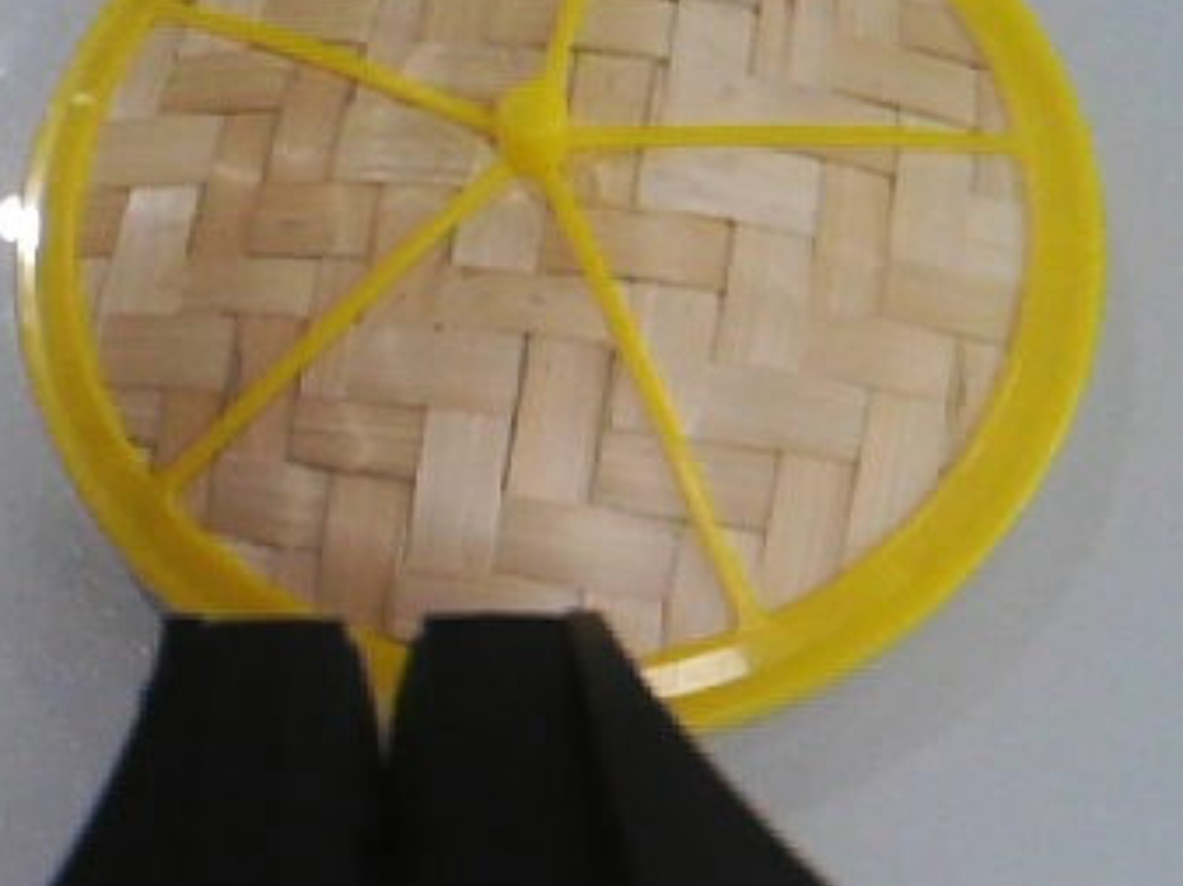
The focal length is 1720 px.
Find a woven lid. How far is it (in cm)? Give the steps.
Location: (561, 197)
Opposite edges: (36, 170), (1094, 309)
Size in pixels = √((1094 − 36)² + (309 − 170)²) = 1067 px
True size ≈ 21.5 cm
Distance from the camera = focal length × true size / size in pixels = 1720 × 21.5 / 1067 = 34.7 cm
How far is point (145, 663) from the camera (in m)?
0.34
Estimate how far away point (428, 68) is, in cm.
35.0
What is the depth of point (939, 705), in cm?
32.2
